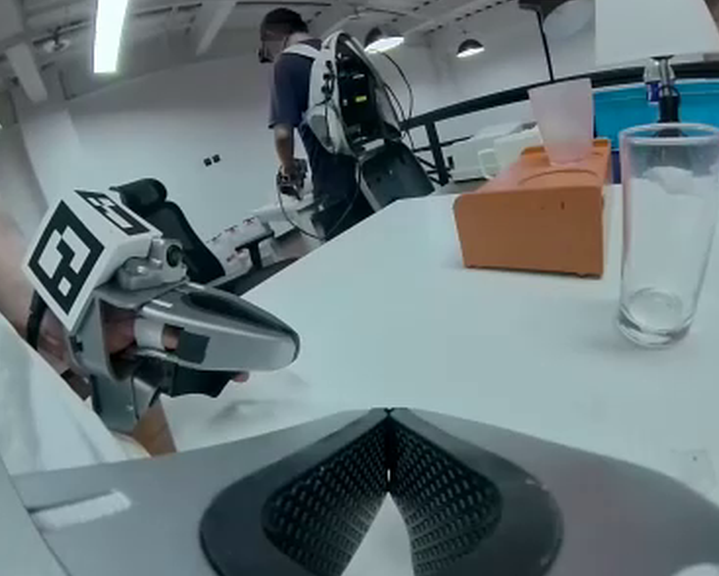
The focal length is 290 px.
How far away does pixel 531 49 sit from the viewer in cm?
332.2

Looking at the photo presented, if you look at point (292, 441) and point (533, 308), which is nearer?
point (292, 441)

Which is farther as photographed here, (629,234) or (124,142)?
(124,142)

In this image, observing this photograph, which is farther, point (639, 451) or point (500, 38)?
point (500, 38)

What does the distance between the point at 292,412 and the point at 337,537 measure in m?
0.154

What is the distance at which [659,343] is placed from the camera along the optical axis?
136mm

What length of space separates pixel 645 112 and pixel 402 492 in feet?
2.710

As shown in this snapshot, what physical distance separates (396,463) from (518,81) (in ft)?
18.280

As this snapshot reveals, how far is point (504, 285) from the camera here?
26.3 cm

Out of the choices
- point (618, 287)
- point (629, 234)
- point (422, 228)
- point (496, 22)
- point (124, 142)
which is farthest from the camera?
point (496, 22)

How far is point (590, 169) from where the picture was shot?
24.3 cm

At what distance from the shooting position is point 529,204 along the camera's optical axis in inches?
8.92

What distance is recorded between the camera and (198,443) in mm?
221

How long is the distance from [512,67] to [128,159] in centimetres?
557.9

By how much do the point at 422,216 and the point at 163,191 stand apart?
58.16 inches

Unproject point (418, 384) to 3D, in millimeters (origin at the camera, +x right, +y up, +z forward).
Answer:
(41, -69, 203)

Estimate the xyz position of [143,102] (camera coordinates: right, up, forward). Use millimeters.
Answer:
(-2542, 2072, 2672)

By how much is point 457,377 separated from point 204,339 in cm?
16.7

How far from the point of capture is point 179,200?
3182mm

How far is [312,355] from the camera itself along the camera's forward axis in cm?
27.8

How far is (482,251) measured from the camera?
288mm

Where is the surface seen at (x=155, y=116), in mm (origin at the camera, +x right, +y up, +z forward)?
(-2422, 1940, 2799)

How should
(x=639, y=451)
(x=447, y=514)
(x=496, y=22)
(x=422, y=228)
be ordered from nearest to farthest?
(x=447, y=514) → (x=639, y=451) → (x=422, y=228) → (x=496, y=22)
